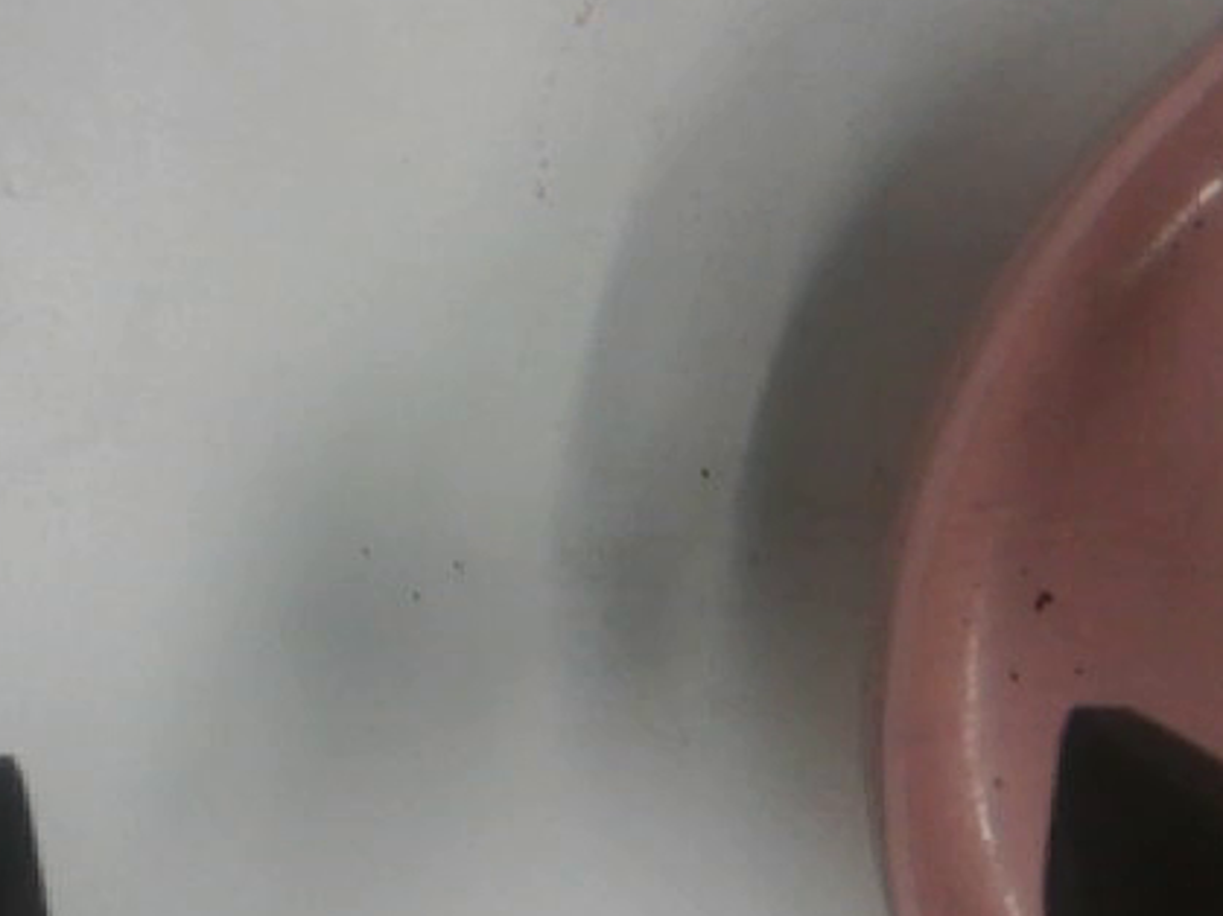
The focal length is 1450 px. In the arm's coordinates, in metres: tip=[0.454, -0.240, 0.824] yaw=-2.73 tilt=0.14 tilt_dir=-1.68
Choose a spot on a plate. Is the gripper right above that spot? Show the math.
Plate: pixel (1171, 546)
Spot straight below the gripper: (462, 549)
Offset right in the picture ≈ 0.093 m
Offset up in the picture ≈ 0.002 m
Picture right, in the arm's axes = (cos(yaw), sin(yaw)) = (cos(-2.73), sin(-2.73)) = (-0.916, -0.400)
Picture up, in the arm's axes = (-sin(yaw), cos(yaw)) = (0.400, -0.916)
Move = offset right * picture right + offset up * picture up = 0.093 * (-0.916, -0.400) + 0.002 * (0.400, -0.916) = (-0.084, -0.039) m
Target = tip + move = (0.454, -0.240) + (-0.084, -0.039) = (0.370, -0.279) m
Length of the move = sqrt((-0.084)^2 + (-0.039)^2) = 0.093 m
Lined up (within 0.02 m)? 0.093 >= 0.02, so no
